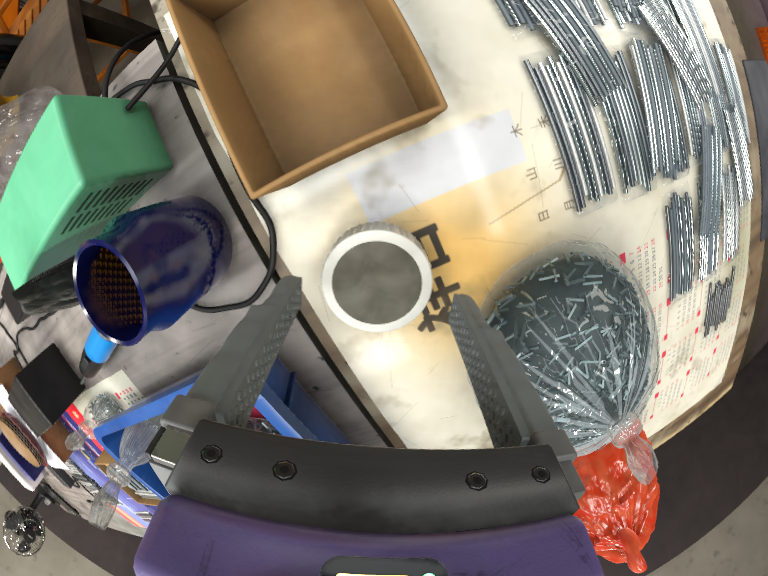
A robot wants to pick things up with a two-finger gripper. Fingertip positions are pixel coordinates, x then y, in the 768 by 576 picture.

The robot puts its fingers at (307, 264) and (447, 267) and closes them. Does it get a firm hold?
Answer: Yes

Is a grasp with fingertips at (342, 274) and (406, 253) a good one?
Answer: No

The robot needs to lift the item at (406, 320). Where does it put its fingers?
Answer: [[308, 271], [446, 275]]

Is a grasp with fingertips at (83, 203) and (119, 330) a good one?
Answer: No

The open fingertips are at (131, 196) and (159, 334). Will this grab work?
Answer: Yes

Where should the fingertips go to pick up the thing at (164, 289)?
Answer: [[110, 201], [179, 340]]

